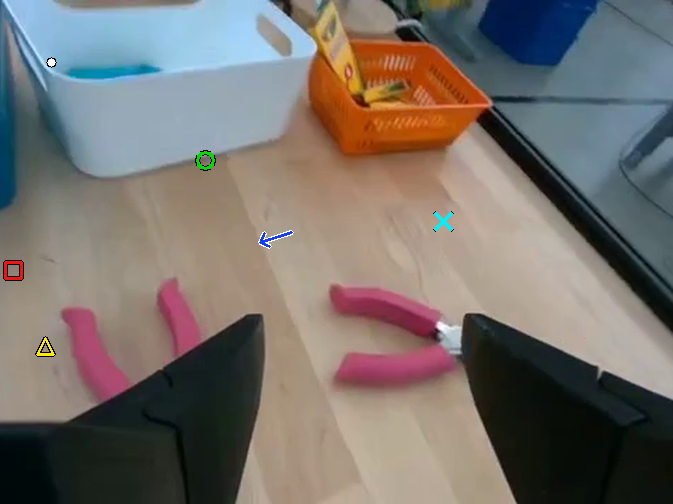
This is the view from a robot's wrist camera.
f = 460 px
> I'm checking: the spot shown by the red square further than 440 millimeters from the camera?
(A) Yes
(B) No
B
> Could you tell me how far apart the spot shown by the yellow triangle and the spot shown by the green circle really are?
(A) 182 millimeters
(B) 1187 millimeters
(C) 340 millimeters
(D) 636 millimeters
A
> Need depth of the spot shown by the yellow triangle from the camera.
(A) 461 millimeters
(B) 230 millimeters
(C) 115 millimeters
B
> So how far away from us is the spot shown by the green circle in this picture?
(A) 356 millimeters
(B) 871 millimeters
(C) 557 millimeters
A
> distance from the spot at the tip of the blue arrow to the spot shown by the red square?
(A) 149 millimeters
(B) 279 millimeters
A
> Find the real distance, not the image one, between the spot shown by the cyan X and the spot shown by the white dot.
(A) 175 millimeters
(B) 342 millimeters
B
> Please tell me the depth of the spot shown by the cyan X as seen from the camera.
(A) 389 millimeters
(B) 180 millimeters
A
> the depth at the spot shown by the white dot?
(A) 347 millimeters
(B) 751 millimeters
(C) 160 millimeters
A
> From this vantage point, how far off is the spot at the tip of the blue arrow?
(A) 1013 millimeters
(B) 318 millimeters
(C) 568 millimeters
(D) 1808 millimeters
B
